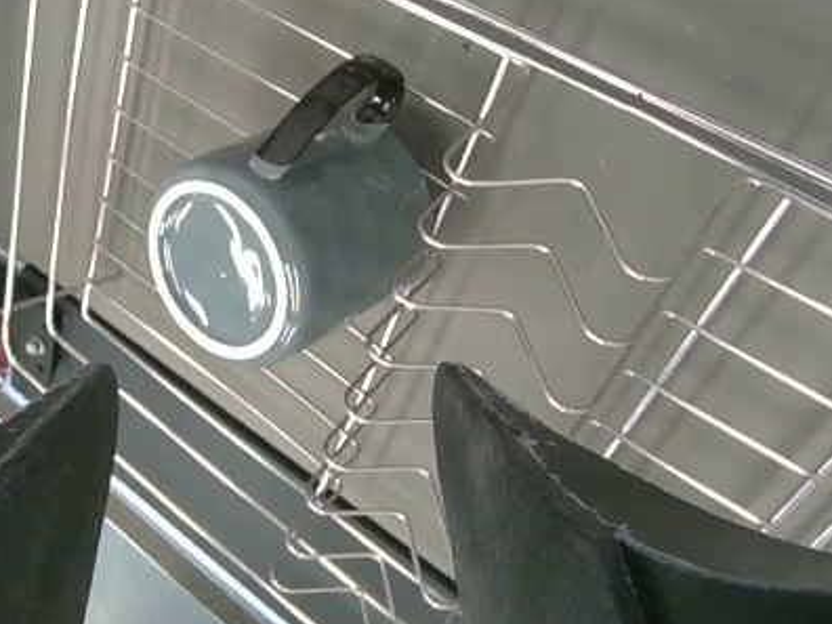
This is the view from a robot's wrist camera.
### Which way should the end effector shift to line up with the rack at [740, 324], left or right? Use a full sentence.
With respect to the fingers, the rack is located on the right.

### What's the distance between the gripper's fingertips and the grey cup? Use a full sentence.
The distance separating the grey cup from the fingertips is 143 mm.

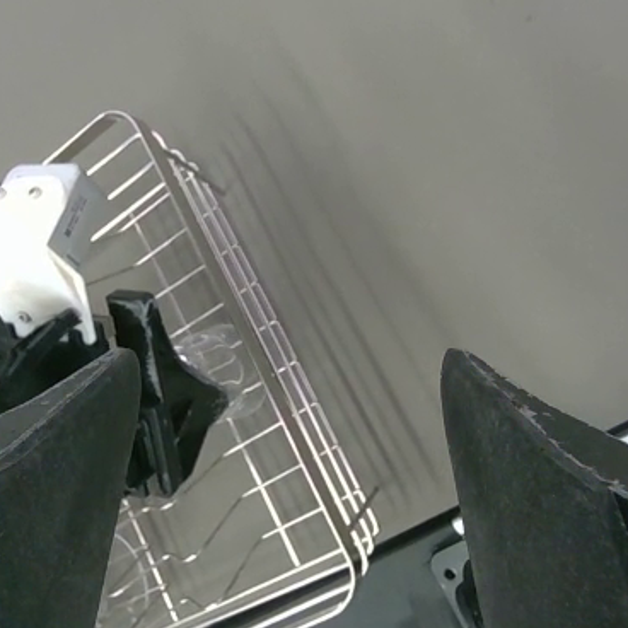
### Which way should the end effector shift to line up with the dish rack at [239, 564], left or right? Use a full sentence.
With respect to the fingers, the dish rack is located on the left.

